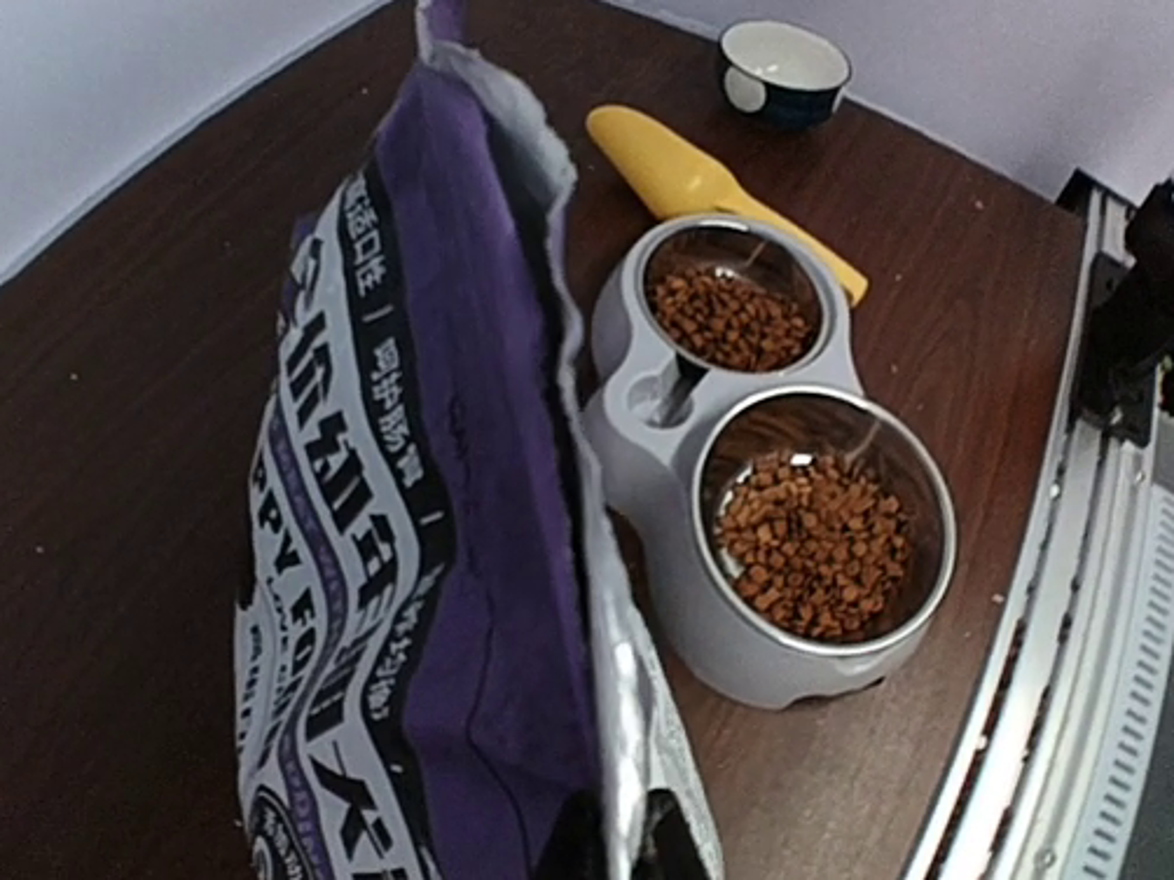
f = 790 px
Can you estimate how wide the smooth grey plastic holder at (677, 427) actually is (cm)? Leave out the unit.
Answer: 14.6
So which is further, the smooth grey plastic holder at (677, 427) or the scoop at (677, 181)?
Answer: scoop
